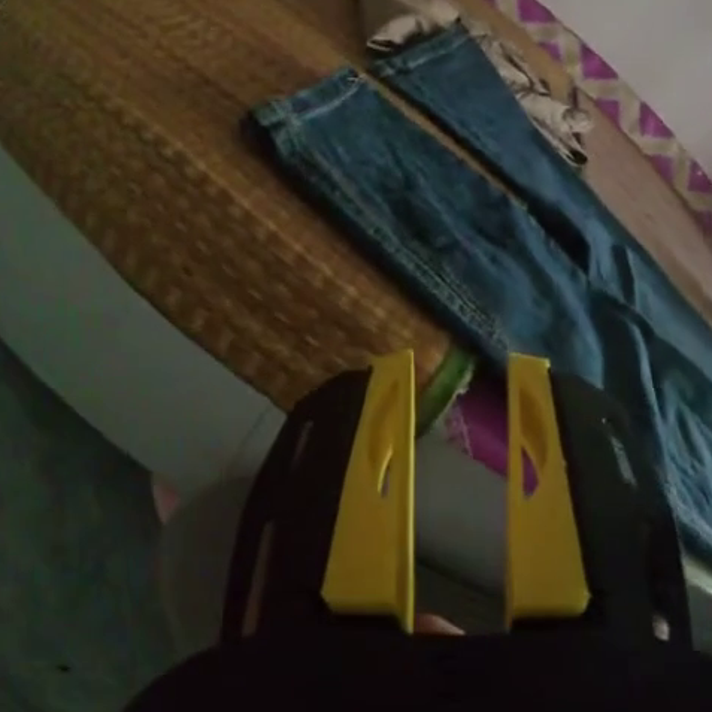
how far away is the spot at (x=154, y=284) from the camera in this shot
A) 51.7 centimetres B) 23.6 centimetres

B)

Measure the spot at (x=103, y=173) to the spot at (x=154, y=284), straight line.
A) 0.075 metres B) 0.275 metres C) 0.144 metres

A)

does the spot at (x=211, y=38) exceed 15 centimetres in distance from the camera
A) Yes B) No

A)

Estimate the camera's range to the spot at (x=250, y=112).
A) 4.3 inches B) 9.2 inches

B)

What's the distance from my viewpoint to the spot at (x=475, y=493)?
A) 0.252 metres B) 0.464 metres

A)

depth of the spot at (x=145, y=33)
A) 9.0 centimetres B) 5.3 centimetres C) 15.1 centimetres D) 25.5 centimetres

D)

